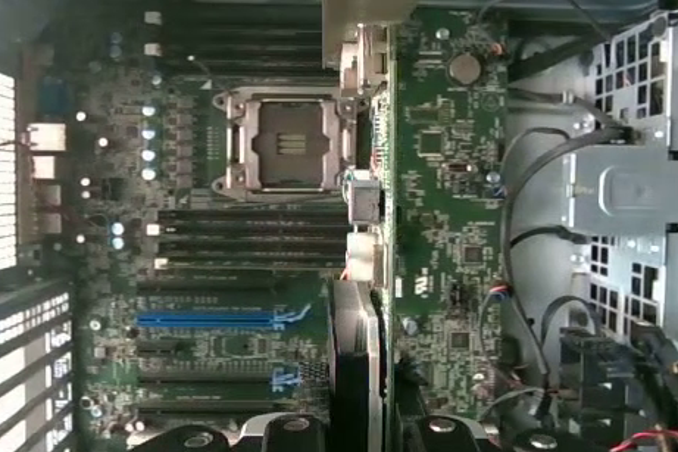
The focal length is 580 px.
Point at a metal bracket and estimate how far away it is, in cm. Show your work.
Location: (625, 190)
Endpoints: (645, 146), (645, 234)
Size in pixels = 234 - 146 = 88 px
Real size ≈ 4.8 cm
Depth = focal length * real size / size in pixels = 580 * 4.8 / 88 = 31.6 cm
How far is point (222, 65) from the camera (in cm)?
37.9
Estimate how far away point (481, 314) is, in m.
0.388
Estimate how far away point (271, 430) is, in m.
0.104
